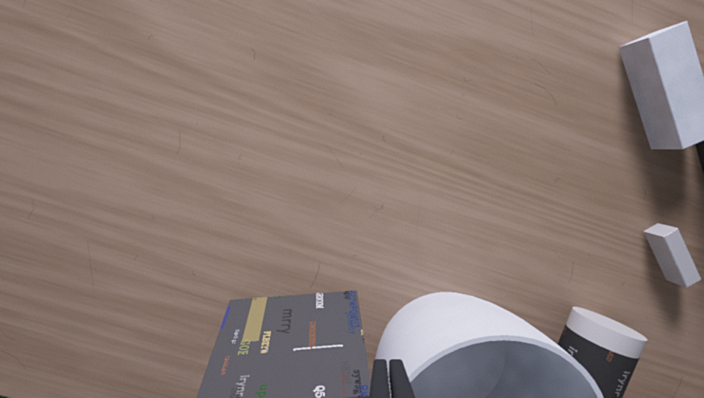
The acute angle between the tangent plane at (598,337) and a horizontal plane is 44°.
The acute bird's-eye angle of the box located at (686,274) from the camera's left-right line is 61°.
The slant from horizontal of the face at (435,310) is 84°.
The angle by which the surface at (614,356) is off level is 13°.
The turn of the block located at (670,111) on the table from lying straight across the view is 67°.
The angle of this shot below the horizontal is 82°.
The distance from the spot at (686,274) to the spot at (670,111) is 5 inches.
